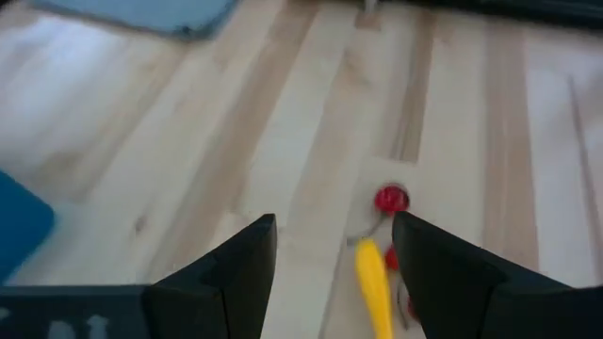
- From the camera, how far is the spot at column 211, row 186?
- About 23.8 cm.
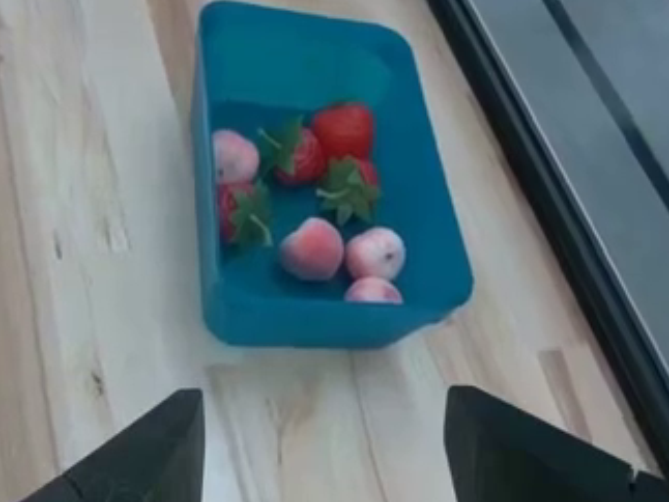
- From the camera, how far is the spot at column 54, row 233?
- About 33.7 cm.
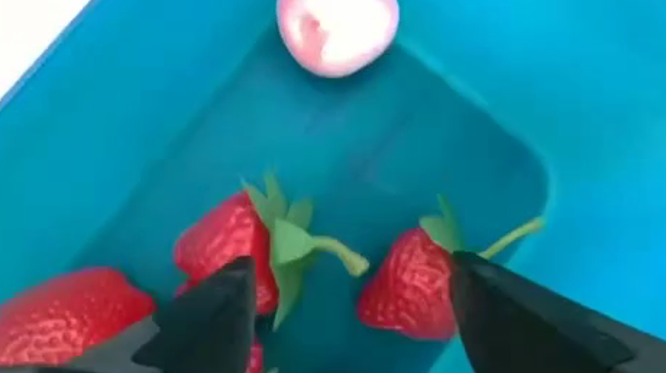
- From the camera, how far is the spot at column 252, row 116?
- About 14.6 cm.
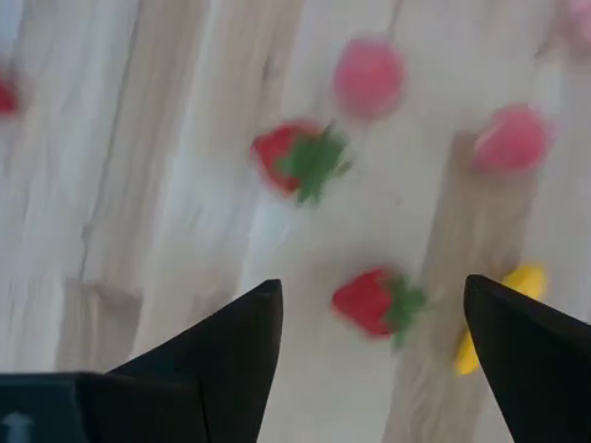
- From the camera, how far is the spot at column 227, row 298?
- About 19.9 cm.
